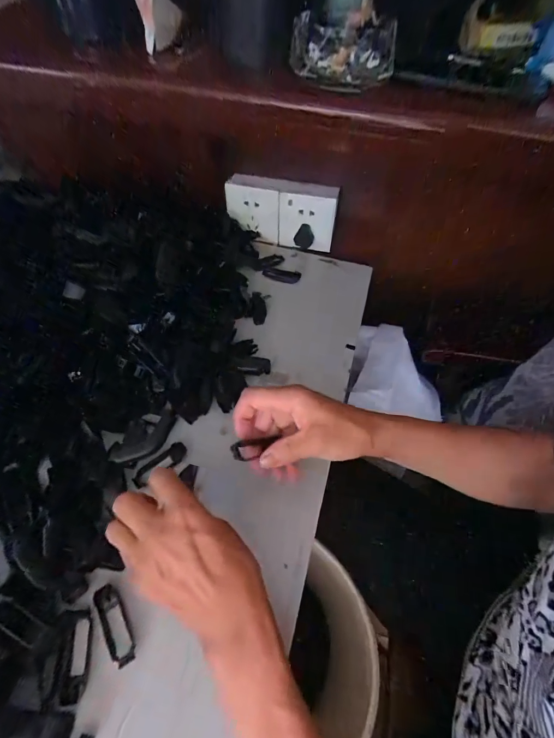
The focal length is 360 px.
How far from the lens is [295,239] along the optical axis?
22.27 inches

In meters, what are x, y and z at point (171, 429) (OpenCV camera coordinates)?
(-0.112, 0.064, 0.381)

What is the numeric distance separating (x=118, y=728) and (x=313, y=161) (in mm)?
610

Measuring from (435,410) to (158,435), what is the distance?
383 millimetres

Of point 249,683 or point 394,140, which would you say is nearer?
point 249,683

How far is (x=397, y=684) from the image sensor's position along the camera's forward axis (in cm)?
41.2

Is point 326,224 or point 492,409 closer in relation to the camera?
point 492,409

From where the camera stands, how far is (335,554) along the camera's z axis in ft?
1.657

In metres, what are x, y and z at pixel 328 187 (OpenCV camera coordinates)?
(0.078, -0.278, 0.551)

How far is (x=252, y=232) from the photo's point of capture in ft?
1.895

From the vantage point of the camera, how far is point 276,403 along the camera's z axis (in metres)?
0.298

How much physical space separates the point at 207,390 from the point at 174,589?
0.200 metres

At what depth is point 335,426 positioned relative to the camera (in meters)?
0.294

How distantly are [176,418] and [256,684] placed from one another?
0.234 meters

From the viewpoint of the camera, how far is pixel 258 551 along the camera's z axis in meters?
0.320

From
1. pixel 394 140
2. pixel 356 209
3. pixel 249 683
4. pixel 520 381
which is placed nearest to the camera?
pixel 249 683

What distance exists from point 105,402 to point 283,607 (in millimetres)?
250

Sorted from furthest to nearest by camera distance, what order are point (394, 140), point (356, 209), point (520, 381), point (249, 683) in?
point (356, 209) → point (520, 381) → point (394, 140) → point (249, 683)

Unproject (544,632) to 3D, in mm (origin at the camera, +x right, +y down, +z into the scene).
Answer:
(173, 170, 235)

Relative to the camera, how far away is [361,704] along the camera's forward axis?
0.410 metres

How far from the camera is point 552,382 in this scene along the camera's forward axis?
415mm

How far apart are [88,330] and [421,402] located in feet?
1.438
